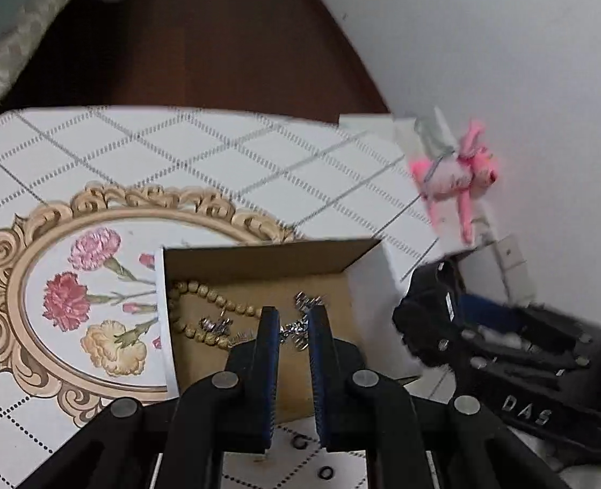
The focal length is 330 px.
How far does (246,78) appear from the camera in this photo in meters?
1.061

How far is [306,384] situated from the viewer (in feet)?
0.868

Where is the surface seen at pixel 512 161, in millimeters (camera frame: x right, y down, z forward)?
(560, -210, 720)

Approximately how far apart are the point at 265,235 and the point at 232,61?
1043 mm

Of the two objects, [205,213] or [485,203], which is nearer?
[205,213]

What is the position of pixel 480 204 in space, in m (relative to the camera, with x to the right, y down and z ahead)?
(0.506, -0.107, 0.819)

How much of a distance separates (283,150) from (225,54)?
3.199ft

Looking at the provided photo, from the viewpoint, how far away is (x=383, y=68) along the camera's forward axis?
45.40 inches

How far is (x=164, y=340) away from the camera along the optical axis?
0.574 ft

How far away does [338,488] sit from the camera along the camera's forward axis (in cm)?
23.2

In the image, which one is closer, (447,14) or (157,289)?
(157,289)

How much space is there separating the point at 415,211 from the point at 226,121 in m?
0.261

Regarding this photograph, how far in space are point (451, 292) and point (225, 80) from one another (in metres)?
1.091

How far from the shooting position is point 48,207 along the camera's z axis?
237mm

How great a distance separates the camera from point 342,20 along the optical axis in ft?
4.472

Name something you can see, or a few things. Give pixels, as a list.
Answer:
- tan bead bracelet (202, 294)

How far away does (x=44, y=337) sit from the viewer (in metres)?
0.196
